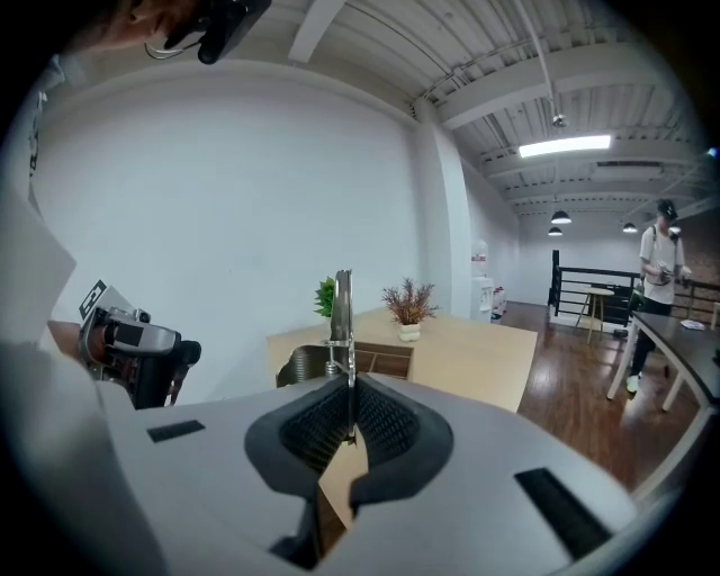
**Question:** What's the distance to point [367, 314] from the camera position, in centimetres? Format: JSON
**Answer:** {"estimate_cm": 116.3}

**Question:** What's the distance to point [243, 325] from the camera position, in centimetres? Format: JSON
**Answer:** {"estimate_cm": 81.5}

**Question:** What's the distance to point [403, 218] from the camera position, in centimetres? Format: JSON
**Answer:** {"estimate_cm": 138.8}

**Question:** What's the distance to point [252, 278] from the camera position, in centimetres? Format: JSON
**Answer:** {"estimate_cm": 82.5}

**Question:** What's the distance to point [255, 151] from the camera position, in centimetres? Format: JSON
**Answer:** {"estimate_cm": 72.1}

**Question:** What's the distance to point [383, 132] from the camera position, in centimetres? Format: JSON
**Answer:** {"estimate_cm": 118.1}

